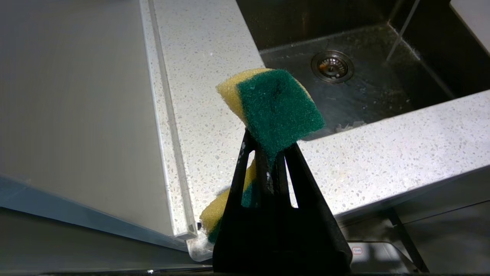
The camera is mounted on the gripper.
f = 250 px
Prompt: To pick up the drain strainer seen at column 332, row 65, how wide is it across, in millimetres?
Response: 113 mm.

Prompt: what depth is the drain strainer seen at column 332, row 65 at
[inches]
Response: 26.4 in.

